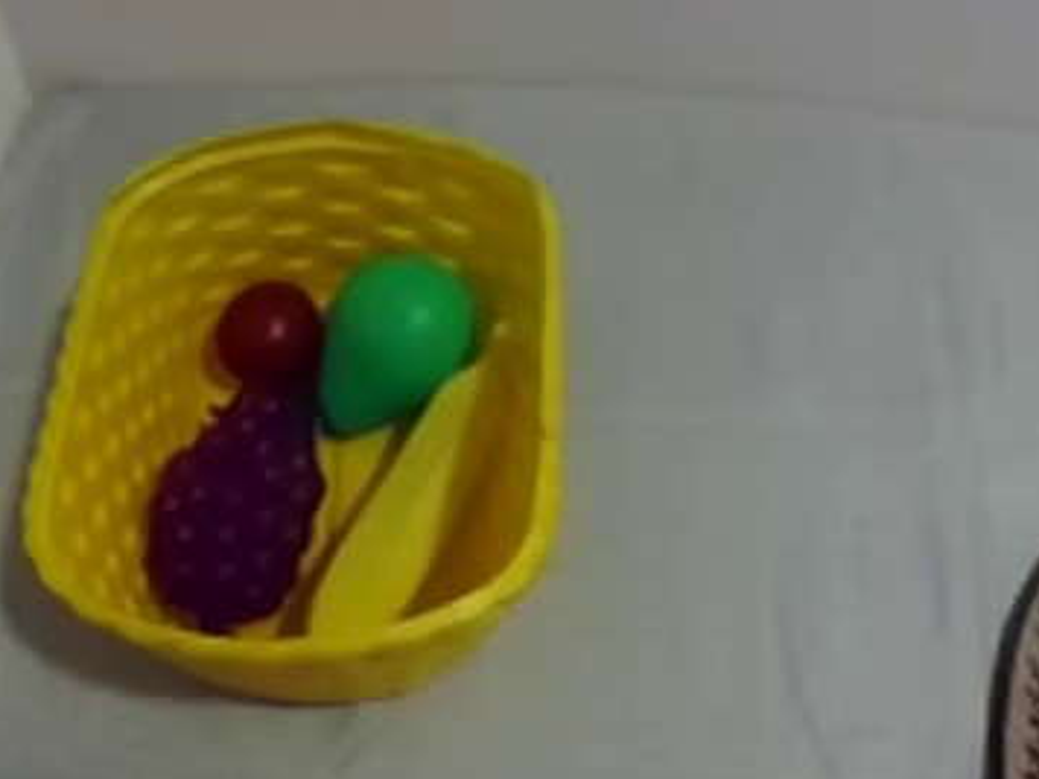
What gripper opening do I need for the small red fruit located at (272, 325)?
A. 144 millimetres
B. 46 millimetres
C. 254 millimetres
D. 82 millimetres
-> B
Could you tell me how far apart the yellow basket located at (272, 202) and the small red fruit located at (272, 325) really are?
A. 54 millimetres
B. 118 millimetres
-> A
